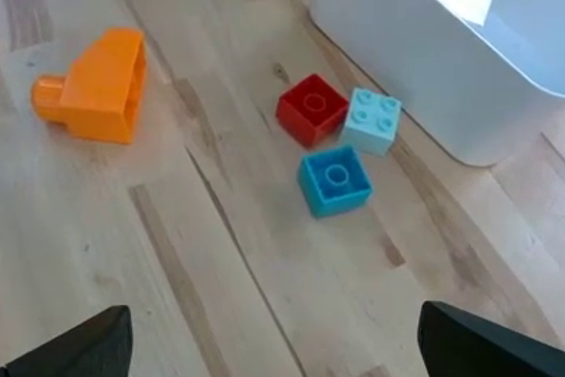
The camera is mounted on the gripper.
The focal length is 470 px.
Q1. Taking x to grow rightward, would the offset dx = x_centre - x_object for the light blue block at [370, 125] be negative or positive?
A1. negative

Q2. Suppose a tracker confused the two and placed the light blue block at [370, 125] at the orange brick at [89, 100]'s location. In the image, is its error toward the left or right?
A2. left

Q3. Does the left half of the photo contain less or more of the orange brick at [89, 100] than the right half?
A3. more

